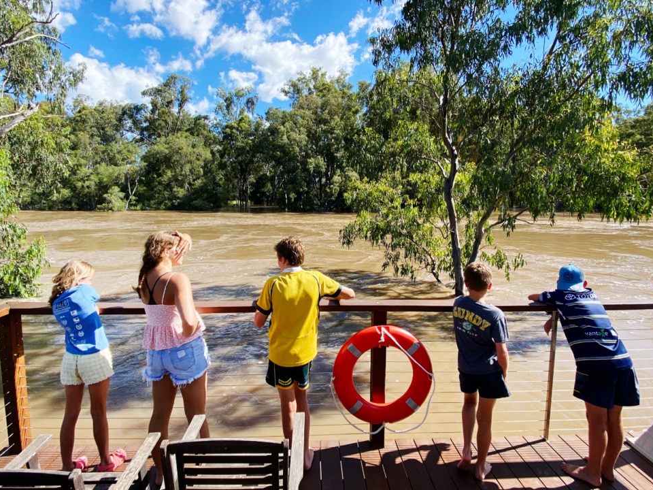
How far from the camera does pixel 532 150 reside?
22.1 feet

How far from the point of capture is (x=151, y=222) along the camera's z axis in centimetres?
2958

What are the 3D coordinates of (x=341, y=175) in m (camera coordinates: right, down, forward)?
(1.19, -5.39, 34.60)

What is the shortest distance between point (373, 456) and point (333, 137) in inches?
1385

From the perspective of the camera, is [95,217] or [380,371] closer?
[380,371]

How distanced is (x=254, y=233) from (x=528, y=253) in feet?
43.7

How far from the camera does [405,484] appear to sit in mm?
2172

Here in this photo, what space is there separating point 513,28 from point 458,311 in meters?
5.64

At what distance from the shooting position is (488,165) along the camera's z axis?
6.59m

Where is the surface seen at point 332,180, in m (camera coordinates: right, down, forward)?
(0.47, -5.35, 36.50)

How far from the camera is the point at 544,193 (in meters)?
6.48

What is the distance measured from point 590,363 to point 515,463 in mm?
708

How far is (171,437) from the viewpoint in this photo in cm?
434

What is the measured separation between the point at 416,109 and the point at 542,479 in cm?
732

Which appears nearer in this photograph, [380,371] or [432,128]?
[380,371]

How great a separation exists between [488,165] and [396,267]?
3469mm

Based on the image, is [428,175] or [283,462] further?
[428,175]

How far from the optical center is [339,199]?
38.2 meters

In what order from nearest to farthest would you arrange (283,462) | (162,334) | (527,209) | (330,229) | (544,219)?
(283,462) → (162,334) → (527,209) → (330,229) → (544,219)

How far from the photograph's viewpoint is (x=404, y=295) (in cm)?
1043

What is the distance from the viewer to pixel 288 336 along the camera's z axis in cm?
208

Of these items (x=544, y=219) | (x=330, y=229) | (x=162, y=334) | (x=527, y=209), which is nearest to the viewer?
(x=162, y=334)

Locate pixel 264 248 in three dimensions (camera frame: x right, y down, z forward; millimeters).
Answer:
(-2543, 153, 18078)
